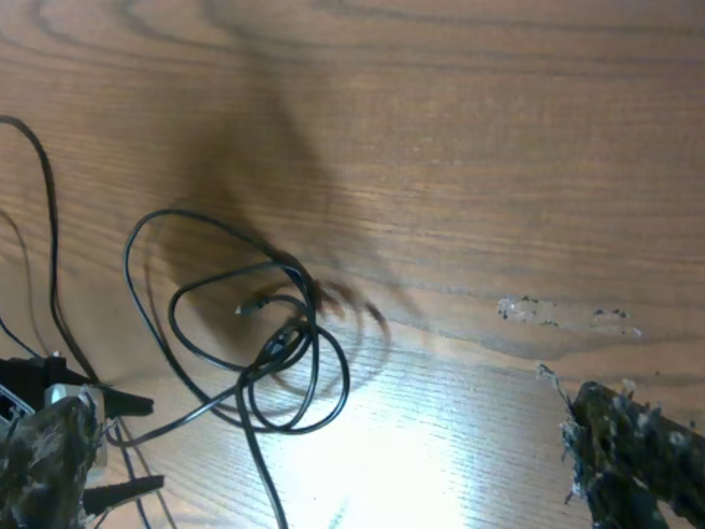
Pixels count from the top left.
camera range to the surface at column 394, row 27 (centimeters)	32.9
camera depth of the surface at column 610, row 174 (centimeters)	29.5
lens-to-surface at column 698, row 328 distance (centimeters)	28.6
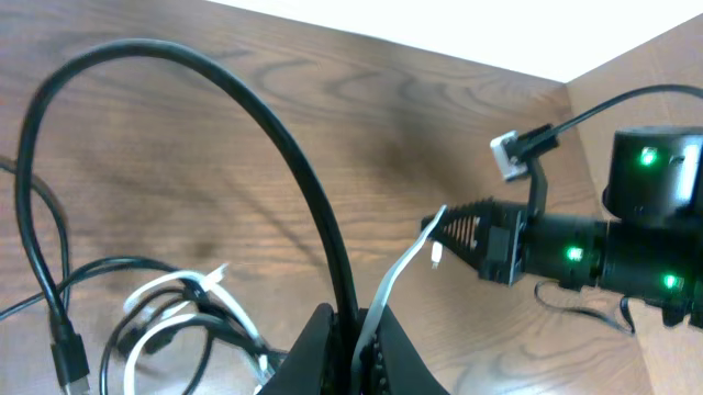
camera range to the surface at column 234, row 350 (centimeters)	36.8
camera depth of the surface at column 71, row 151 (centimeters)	33.5
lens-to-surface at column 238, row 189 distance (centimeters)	40.9
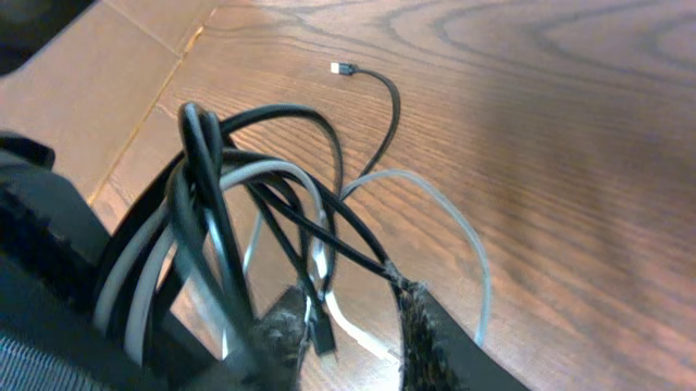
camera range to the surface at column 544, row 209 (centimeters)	28.5
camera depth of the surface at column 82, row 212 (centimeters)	8.9
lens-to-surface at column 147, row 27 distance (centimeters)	72.2
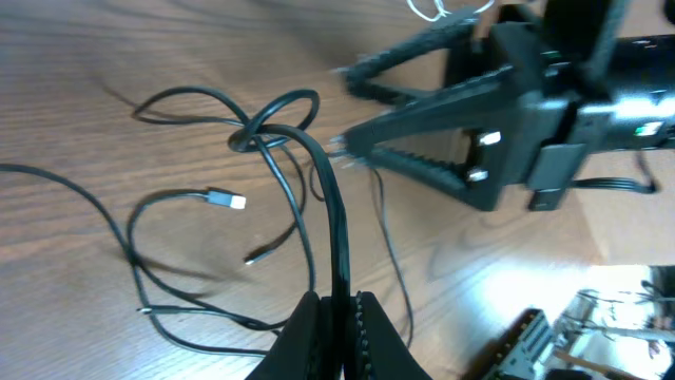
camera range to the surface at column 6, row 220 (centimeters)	27.9
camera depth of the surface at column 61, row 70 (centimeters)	32.1
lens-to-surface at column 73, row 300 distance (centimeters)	29.2
